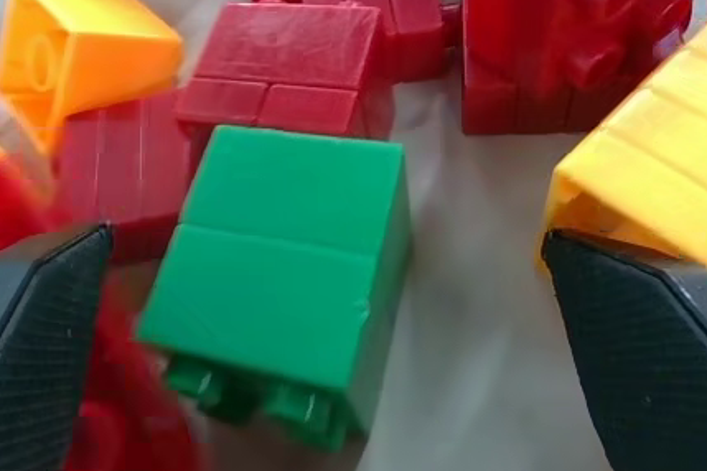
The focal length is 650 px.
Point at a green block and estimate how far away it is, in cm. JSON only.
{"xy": [284, 279], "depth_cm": 9.2}
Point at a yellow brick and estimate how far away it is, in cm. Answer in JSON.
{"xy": [706, 165], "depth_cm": 9.1}
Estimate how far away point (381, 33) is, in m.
0.122
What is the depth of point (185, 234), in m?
0.100
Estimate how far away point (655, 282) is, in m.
0.074
